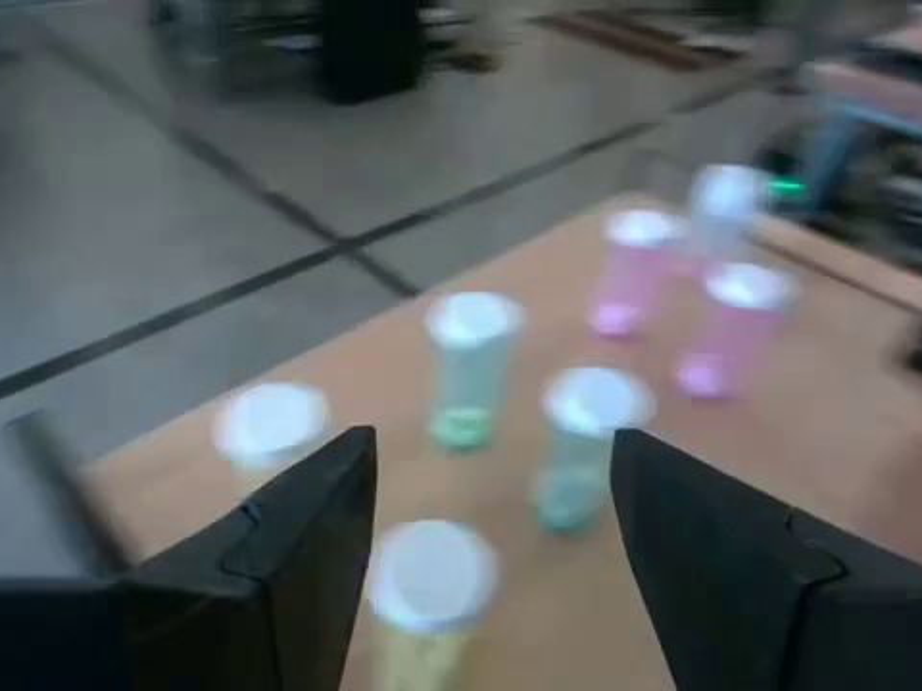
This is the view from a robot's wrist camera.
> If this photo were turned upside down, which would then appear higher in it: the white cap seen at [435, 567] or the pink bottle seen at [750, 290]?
the white cap
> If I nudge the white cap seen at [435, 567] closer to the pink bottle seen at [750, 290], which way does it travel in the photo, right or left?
right
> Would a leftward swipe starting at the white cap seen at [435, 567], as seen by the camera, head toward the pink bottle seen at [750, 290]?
no
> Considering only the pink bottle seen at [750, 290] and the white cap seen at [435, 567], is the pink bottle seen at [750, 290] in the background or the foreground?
the background
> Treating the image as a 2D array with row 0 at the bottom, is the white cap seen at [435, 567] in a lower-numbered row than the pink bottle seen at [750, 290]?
yes
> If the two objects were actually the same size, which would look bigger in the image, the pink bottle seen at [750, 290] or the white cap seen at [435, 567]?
the white cap
